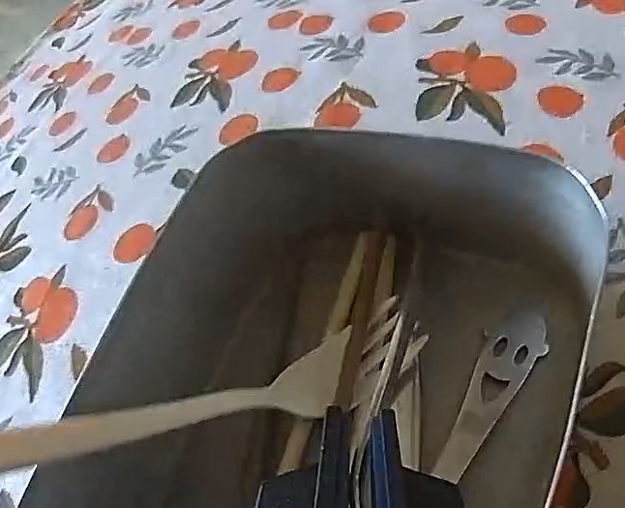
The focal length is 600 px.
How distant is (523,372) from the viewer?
0.169 m

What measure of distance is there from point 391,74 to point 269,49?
0.081 meters

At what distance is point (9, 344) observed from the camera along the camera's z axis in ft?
0.820

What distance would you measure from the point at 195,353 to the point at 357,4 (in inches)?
9.04

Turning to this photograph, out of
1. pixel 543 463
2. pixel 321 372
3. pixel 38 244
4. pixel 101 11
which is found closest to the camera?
pixel 543 463

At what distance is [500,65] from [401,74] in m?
0.047

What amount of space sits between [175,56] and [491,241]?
248 millimetres

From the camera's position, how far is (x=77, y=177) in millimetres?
307

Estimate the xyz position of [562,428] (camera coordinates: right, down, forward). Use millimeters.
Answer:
(72, 50, 156)

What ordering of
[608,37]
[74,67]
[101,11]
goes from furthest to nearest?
[101,11] → [74,67] → [608,37]

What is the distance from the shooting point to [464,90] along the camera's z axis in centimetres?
25.4

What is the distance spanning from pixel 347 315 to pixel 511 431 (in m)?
0.067

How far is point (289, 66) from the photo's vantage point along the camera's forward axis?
11.99 inches

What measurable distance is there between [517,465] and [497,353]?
3.6 centimetres

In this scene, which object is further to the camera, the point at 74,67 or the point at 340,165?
the point at 74,67

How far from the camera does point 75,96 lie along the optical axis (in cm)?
36.6

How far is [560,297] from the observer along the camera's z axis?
0.177 m

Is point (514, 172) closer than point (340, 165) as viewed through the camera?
Yes

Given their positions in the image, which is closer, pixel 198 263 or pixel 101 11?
pixel 198 263

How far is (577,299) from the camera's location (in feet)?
0.567

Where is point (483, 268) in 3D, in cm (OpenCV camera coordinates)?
(5.7, 0.5, 19.3)

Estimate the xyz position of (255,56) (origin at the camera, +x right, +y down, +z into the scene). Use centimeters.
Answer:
(-3.3, -11.0, 32.1)

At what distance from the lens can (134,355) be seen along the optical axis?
0.548 ft
